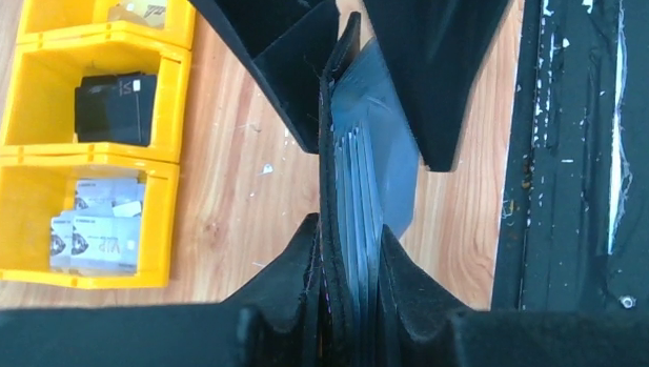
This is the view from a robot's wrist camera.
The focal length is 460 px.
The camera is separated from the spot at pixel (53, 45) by 48 cm.
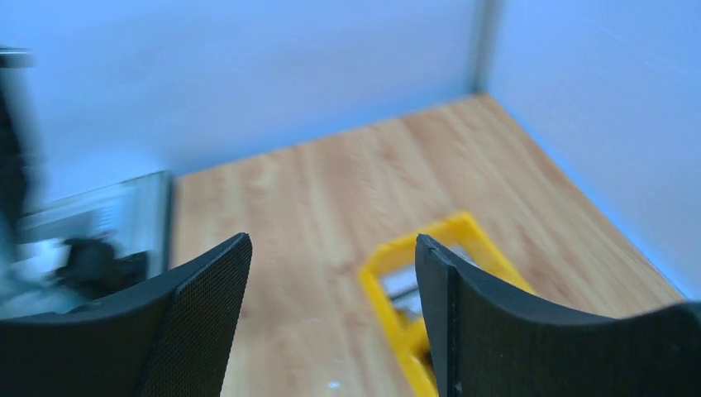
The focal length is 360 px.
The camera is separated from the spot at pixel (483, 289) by 9 cm.
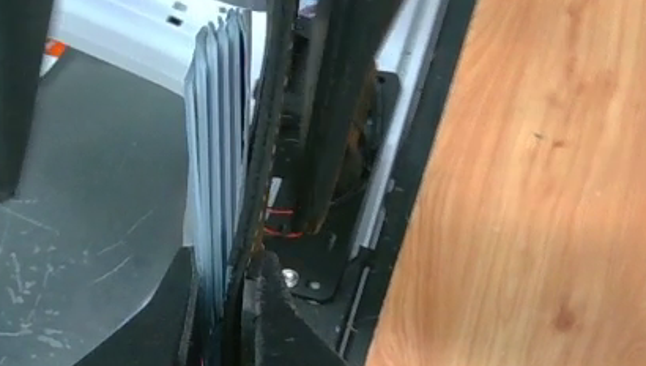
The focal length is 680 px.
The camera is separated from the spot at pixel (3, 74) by 13 cm.
